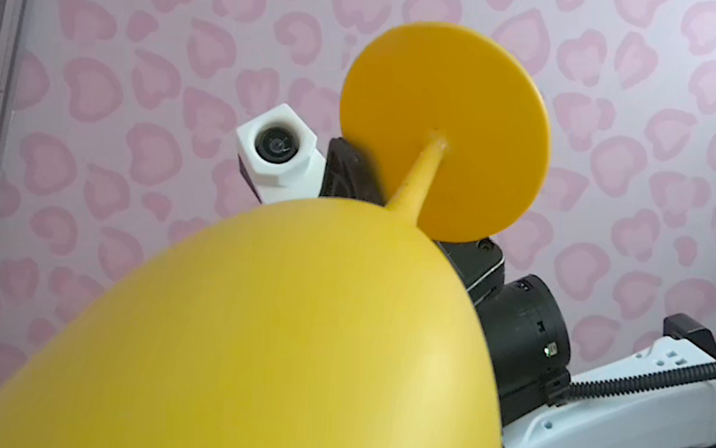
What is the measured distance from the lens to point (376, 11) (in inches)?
28.34

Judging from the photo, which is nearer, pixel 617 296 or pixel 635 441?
pixel 635 441

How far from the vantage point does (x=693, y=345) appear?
39.7 centimetres

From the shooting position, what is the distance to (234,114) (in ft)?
2.510

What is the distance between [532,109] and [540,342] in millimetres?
188

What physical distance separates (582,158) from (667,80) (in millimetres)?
138

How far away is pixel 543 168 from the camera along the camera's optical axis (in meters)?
0.178

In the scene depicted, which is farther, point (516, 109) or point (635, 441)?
point (635, 441)

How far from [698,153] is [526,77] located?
0.646 meters

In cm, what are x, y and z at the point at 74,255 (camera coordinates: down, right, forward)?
(3.5, -34.6, 82.3)

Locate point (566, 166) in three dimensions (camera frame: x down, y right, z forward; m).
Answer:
(-0.068, 0.267, 0.720)

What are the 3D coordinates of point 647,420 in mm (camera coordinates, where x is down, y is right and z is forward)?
(114, 181, 350)

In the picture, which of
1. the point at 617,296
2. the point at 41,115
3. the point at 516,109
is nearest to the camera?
the point at 516,109

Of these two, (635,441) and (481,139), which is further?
(635,441)

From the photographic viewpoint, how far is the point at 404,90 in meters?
0.188

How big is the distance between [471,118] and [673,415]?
27.5 centimetres

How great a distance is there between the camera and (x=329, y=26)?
2.395ft

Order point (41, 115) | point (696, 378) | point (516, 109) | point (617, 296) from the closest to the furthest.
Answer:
1. point (516, 109)
2. point (696, 378)
3. point (617, 296)
4. point (41, 115)

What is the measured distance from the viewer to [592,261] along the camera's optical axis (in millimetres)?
736

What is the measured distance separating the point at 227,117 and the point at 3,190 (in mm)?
289

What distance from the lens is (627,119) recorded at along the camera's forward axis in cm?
69.8

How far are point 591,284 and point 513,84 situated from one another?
2.084ft

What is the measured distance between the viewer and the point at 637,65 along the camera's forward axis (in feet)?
2.249
